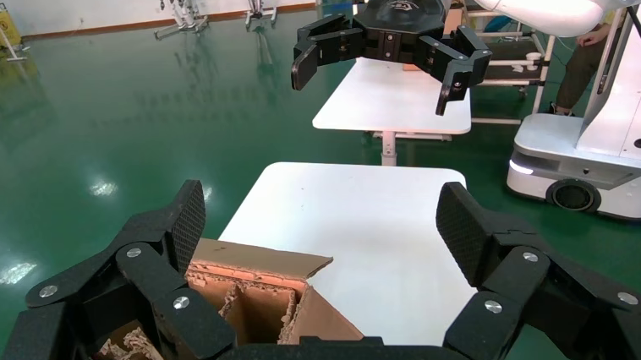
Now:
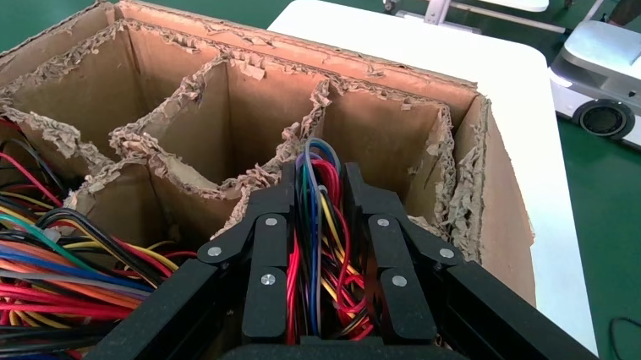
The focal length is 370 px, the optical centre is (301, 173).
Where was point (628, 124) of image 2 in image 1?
[596, 197]
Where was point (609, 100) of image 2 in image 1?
[570, 180]
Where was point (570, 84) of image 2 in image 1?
[531, 171]
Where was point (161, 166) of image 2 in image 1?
[148, 352]
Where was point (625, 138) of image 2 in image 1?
[599, 209]
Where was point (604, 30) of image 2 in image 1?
[545, 120]
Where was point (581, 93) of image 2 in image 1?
[544, 177]
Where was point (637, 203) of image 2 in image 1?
[630, 270]
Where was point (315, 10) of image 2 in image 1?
[283, 172]
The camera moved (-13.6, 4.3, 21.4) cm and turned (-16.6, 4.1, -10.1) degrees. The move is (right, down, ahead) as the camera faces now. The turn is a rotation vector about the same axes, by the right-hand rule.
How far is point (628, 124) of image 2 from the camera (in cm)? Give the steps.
Same point in image 1: (596, 197)
Lens distortion: small
With the camera's turn undone = (596, 197) rotated by (16.6, -4.1, 10.1) degrees = (557, 138)
Disparity in x = 557 - 628 = -71 px
Pixels from centre = 557 - 301 = 256 px
Depth = (focal length * move right - pixels from centre * move ahead) / disparity = (370 * (-13.6) - 256 * 21.4) / (-71) = (-5032 - 5478.4) / (-71) = -10510.4 / (-71) = 148.0 cm
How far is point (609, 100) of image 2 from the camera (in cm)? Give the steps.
Same point in image 1: (570, 180)
Lens distortion: small
With the camera's turn undone = (570, 180) rotated by (16.6, -4.1, 10.1) degrees = (540, 118)
Disparity in x = 540 - 609 = -69 px
Pixels from centre = 540 - 301 = 239 px
Depth = (focal length * move right - pixels from centre * move ahead) / disparity = (370 * (-13.6) - 239 * 21.4) / (-69) = (-5032 - 5114.6) / (-69) = -10146.6 / (-69) = 147.1 cm
